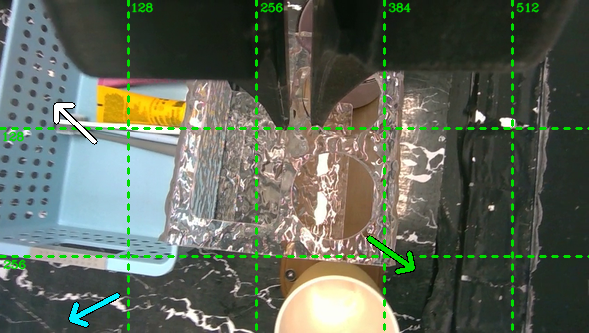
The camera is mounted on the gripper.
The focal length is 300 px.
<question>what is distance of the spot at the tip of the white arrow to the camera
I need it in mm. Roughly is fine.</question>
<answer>351</answer>
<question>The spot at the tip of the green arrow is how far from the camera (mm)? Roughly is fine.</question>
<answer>312</answer>
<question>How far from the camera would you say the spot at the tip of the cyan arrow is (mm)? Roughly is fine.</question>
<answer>353</answer>
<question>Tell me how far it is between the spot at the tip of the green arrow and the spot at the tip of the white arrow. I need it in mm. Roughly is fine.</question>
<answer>443</answer>
